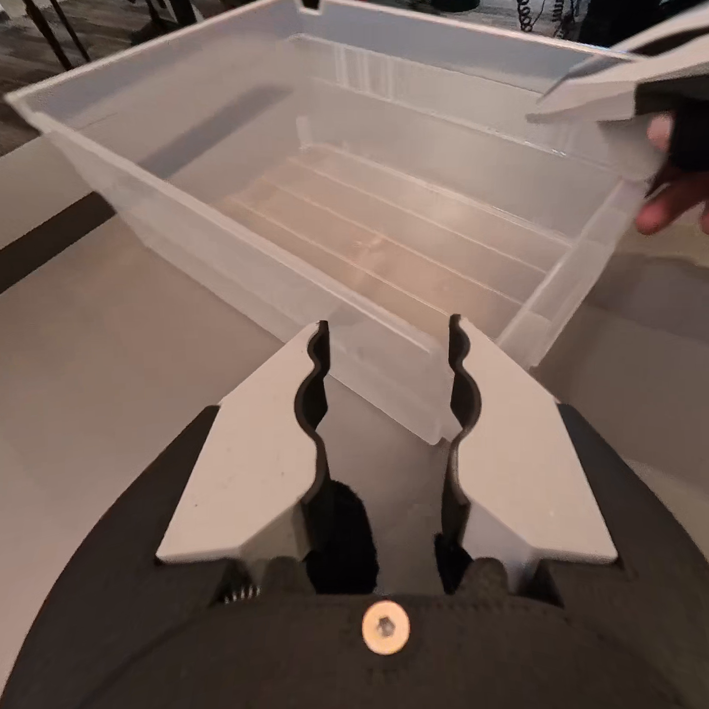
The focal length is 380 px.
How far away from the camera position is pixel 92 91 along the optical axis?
0.242 m

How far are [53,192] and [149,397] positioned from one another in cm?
26.3

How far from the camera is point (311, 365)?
108mm

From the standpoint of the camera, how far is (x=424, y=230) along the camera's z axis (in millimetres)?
280

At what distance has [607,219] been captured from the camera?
0.182 metres

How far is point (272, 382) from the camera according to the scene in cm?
10.2

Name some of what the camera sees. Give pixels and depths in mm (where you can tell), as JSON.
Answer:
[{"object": "clear plastic bin", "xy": [209, 138]}, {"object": "grey table", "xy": [81, 400], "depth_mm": 233}]

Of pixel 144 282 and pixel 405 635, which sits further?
pixel 144 282

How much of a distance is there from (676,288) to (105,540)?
0.987 ft

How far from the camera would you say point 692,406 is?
18.1 cm

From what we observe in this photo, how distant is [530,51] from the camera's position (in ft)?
0.703

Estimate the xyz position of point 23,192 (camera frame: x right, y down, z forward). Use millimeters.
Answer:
(-291, -144, 374)

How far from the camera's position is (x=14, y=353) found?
0.856 ft

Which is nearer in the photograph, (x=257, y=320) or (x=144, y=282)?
(x=257, y=320)

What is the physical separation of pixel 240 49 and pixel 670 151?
286mm

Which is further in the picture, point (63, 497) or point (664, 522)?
point (63, 497)

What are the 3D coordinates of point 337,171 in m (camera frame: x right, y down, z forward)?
(-0.012, -0.157, 0.335)

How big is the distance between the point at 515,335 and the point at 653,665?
11.4 cm
